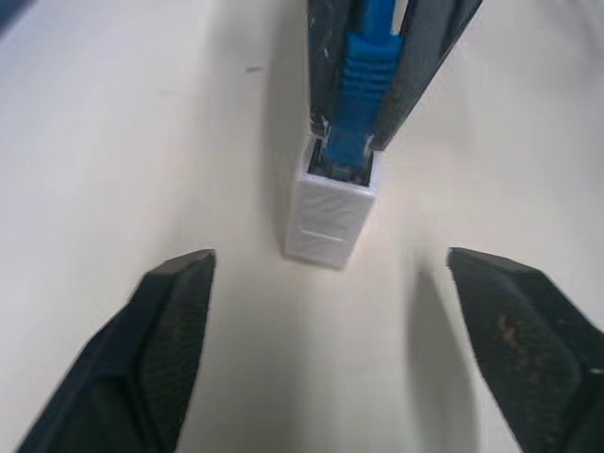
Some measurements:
Find the white coupler. Give the pixel, then the depth in centimeters.
column 330, row 212, 9 centimetres
